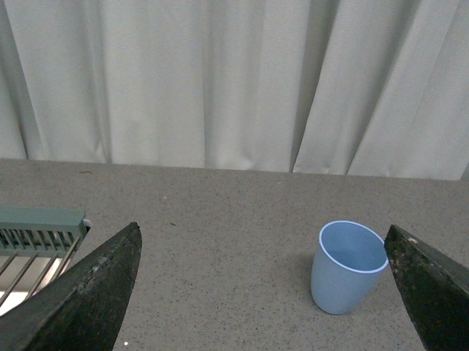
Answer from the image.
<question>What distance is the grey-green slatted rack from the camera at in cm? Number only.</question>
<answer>47.1</answer>
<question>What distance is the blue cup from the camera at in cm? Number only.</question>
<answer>32.0</answer>
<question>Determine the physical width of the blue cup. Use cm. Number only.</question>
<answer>7.7</answer>
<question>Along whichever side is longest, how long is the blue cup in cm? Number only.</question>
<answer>12.0</answer>
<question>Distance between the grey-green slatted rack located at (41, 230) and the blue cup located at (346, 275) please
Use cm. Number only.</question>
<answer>46.3</answer>
